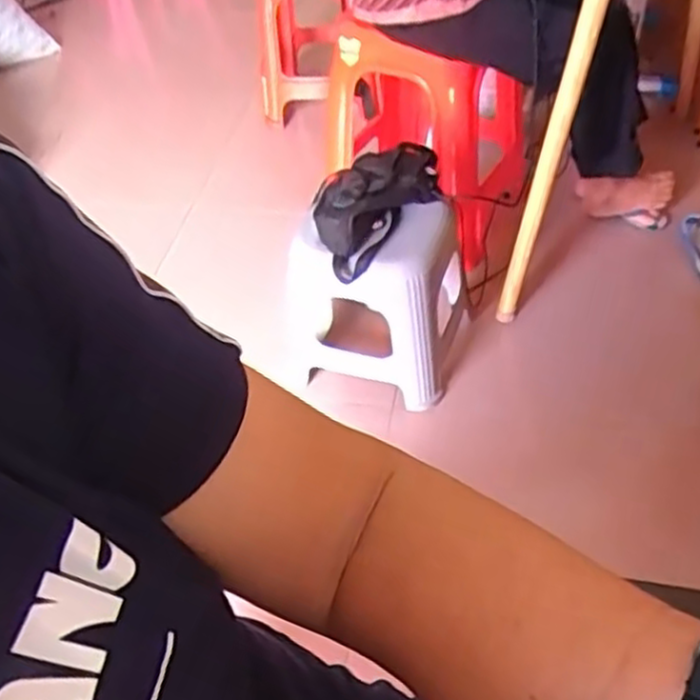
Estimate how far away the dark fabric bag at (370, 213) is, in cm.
126.1
